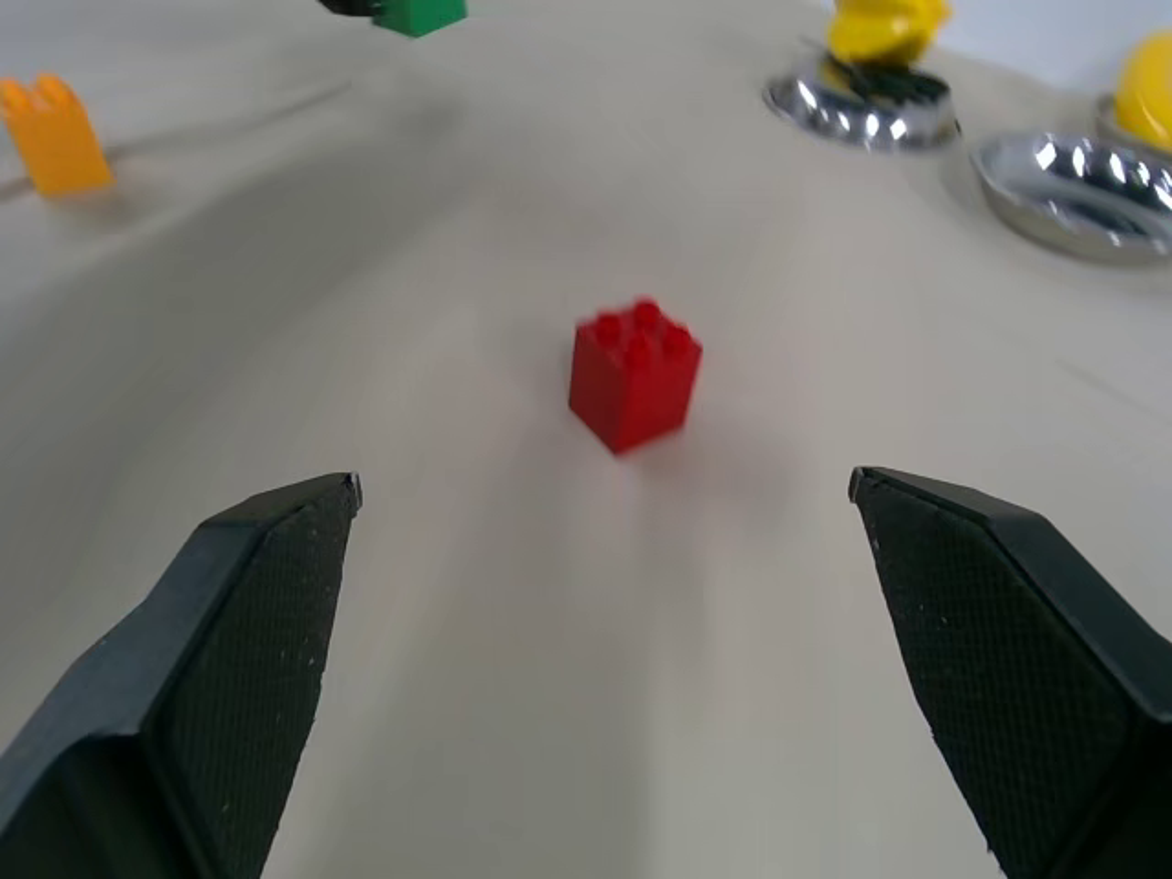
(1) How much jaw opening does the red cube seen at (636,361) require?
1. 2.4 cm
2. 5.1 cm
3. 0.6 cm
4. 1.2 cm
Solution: 2. 5.1 cm
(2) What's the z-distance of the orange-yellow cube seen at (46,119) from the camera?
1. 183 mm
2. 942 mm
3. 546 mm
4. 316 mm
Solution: 4. 316 mm
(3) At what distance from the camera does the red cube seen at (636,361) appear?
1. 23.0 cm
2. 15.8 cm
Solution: 1. 23.0 cm
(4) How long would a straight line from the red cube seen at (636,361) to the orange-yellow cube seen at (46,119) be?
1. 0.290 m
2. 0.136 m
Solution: 1. 0.290 m
